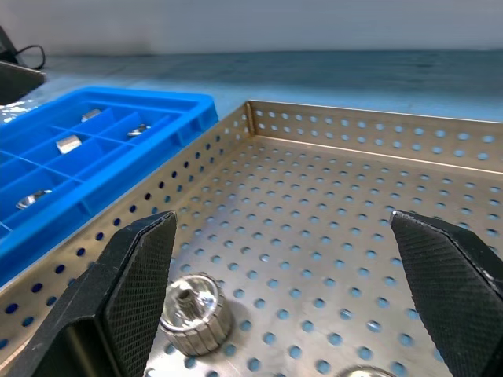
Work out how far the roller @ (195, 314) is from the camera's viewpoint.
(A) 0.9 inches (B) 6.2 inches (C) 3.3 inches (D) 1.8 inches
(B)
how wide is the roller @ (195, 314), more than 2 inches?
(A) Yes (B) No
(B)
